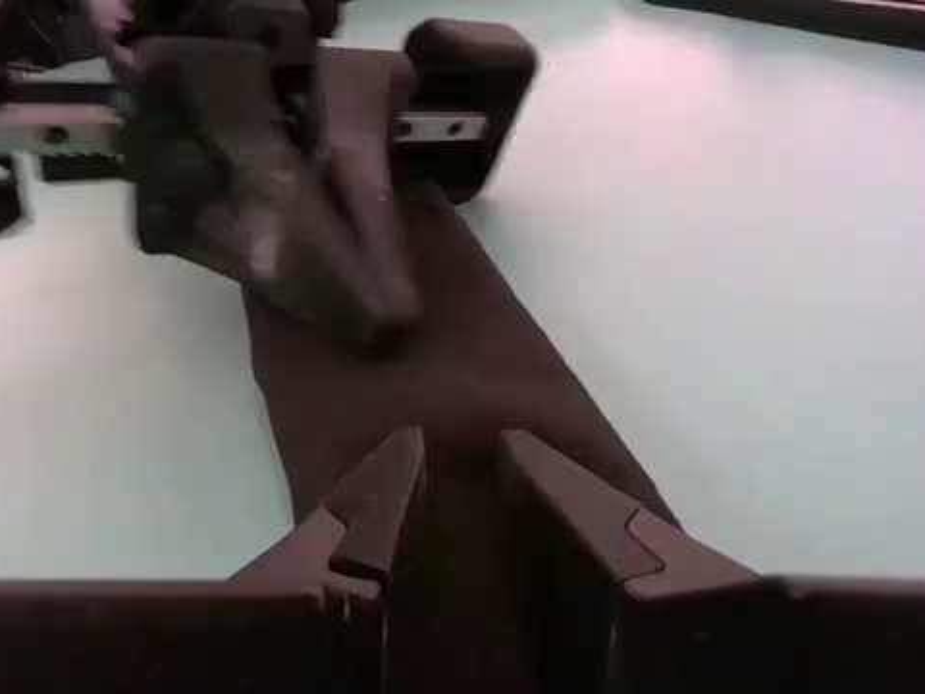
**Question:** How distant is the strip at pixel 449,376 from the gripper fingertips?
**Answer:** 0.035 meters

